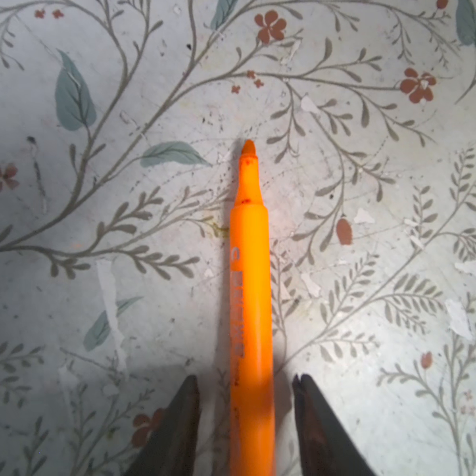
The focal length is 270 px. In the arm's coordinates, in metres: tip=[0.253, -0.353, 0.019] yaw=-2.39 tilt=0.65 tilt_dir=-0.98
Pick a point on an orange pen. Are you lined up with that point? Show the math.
Orange pen: at (253, 437)
Where the gripper would land if it went straight down: (245, 392)
Error right in the picture: about 0.001 m
Error up in the picture: about -0.011 m
Picture right, in the arm's axes = (cos(yaw), sin(yaw)) = (cos(-2.39), sin(-2.39)) = (-0.731, -0.683)
Picture up, in the arm's axes = (-sin(yaw), cos(yaw)) = (0.683, -0.731)
Move = error right * picture right + error up * picture up = 0.001 * (-0.731, -0.683) + (-0.011) * (0.683, -0.731) = (-0.008, 0.007) m
Target = tip + move = (0.253, -0.353) + (-0.008, 0.007) = (0.245, -0.346) m
Length of the move = sqrt((-0.008)^2 + 0.007^2) = 0.011 m
Lined up (within 0.02 m)? 0.011 < 0.02, so yes
